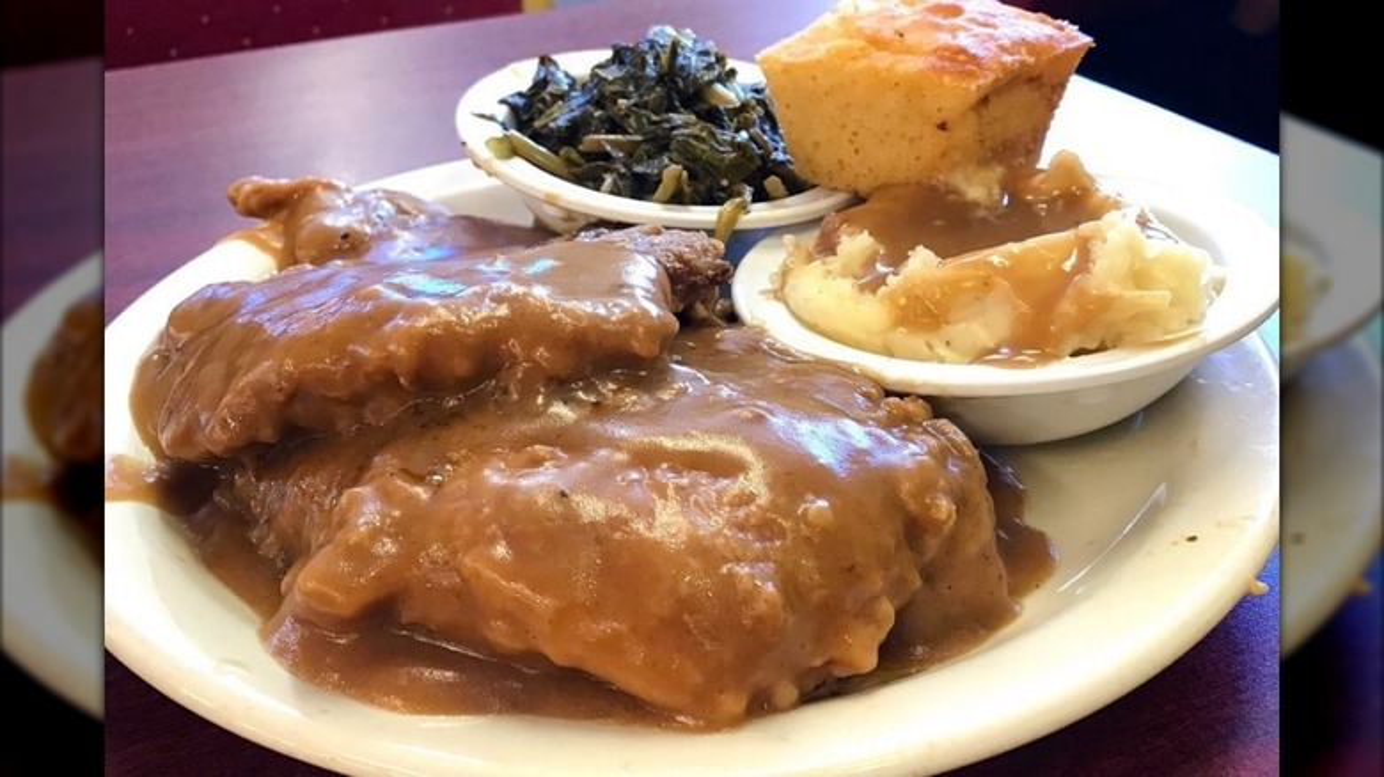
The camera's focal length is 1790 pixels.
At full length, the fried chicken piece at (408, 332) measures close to 12.3 centimeters.
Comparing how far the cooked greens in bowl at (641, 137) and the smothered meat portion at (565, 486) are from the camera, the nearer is the smothered meat portion.
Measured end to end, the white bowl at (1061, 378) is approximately 11.7 centimeters.
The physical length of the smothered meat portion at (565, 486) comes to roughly 17.8 centimeters.
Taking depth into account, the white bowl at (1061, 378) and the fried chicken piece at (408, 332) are 13.7 centimeters apart.
